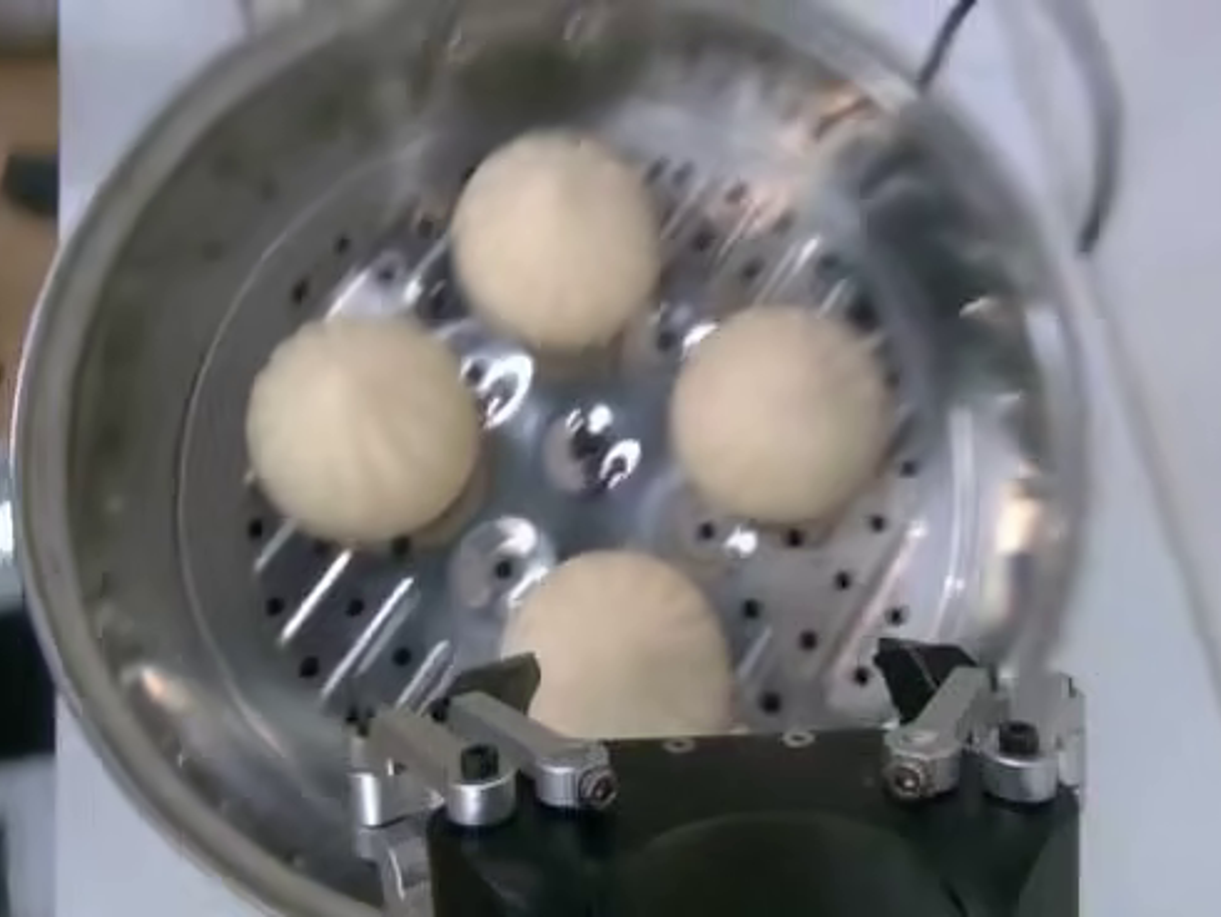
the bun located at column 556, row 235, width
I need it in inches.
2.8 in
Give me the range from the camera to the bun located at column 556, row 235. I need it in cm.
26.7 cm
